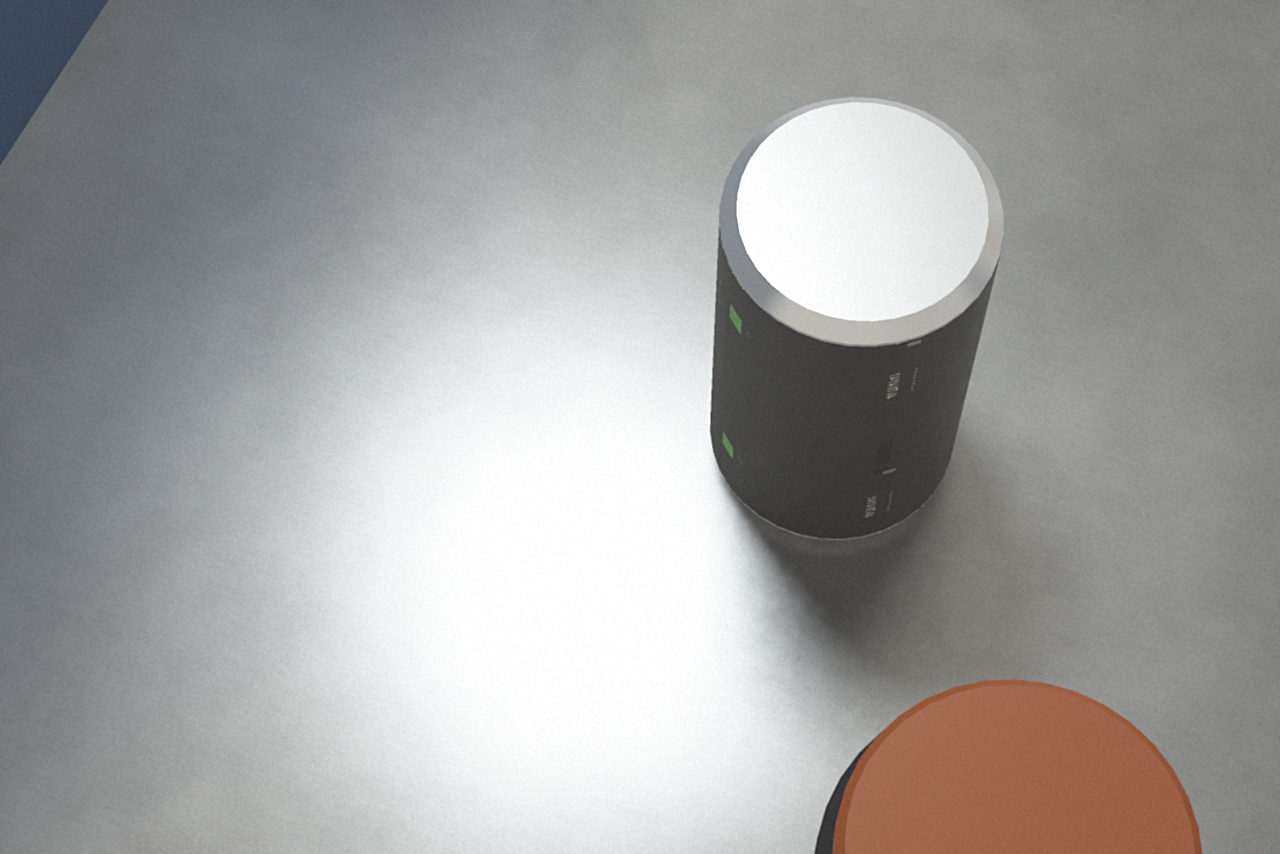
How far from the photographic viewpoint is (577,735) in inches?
27.18

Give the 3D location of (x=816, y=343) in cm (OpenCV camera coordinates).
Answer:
(4.0, -1.9, 61.0)

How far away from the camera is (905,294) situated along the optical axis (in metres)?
0.607

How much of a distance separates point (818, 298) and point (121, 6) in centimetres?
28.1

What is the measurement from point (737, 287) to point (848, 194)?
34mm

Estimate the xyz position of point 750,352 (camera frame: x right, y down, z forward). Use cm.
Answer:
(2.6, -1.8, 63.5)

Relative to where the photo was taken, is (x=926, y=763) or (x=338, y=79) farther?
(x=338, y=79)

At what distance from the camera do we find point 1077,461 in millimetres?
723

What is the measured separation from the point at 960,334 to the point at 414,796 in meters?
0.186

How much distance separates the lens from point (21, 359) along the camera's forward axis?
73.8 cm

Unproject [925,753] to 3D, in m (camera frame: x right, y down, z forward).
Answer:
(0.061, 0.070, 0.575)

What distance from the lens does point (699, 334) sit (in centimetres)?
74.0

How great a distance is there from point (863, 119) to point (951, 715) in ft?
0.471

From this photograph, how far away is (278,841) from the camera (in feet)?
2.226

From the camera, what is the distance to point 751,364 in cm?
64.0

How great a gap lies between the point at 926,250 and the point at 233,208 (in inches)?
9.19

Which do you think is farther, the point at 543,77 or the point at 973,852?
the point at 543,77

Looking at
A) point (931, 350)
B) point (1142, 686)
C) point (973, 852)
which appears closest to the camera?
point (973, 852)

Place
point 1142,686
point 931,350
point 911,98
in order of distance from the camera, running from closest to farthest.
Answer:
1. point 931,350
2. point 1142,686
3. point 911,98

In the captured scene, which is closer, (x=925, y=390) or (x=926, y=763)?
(x=926, y=763)

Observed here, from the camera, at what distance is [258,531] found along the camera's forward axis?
715 millimetres

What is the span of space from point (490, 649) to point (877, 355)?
14.9cm

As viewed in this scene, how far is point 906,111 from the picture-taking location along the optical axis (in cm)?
62.8
